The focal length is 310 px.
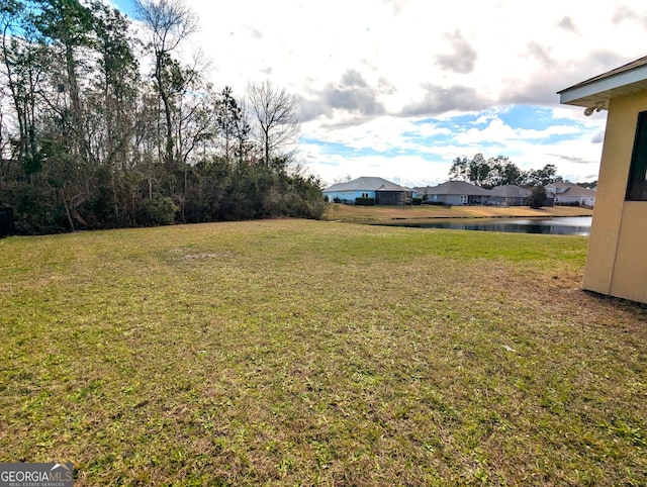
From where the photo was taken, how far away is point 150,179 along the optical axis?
15.1 m

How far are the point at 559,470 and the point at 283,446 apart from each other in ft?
5.00

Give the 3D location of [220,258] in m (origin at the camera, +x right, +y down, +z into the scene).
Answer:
(-2.41, 0.34, 7.27)

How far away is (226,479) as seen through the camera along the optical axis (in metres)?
1.60

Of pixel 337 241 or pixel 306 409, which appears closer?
pixel 306 409

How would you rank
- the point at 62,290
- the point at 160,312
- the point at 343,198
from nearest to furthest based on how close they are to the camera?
the point at 160,312
the point at 62,290
the point at 343,198

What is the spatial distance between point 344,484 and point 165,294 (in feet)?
12.4

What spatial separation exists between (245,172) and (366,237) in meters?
12.2

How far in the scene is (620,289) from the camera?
14.4 ft

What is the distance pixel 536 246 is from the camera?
9766mm

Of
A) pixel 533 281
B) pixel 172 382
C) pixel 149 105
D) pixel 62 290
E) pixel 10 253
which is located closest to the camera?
pixel 172 382

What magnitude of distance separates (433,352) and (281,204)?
20.2 m

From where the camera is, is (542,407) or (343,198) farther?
(343,198)

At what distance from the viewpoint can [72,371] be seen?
2.49m

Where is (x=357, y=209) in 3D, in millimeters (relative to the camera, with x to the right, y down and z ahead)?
(4345, -4345, 39688)

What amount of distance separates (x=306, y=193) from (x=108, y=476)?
23611 millimetres

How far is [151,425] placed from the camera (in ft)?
6.35

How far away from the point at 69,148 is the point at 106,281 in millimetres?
9958

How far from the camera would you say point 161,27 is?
19.5 metres

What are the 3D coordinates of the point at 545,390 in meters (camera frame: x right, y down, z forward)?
(1.70, 1.13, 2.38)

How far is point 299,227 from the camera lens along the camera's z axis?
1546 cm

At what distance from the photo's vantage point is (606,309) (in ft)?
13.3
